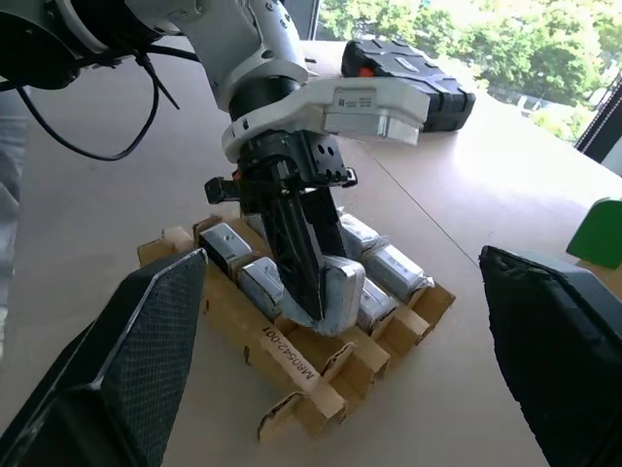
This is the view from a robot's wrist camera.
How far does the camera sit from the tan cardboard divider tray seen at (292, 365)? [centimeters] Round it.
23 cm
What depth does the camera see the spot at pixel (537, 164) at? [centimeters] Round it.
56 cm
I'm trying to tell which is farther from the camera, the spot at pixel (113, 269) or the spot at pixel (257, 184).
The spot at pixel (113, 269)
